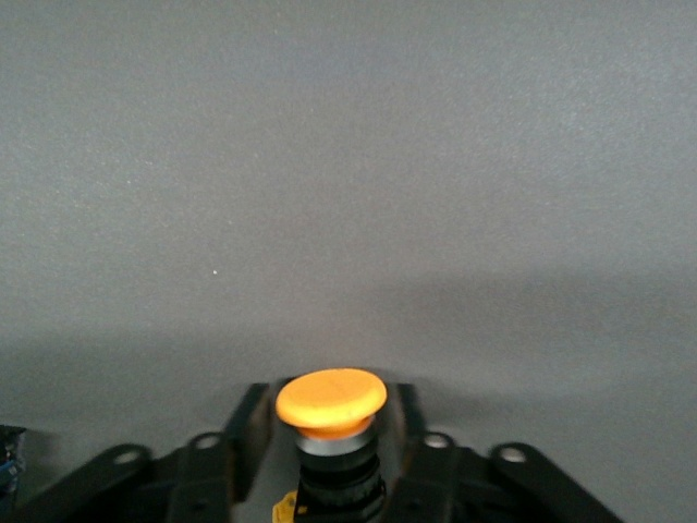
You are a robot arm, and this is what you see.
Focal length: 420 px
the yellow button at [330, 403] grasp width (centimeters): 3.6
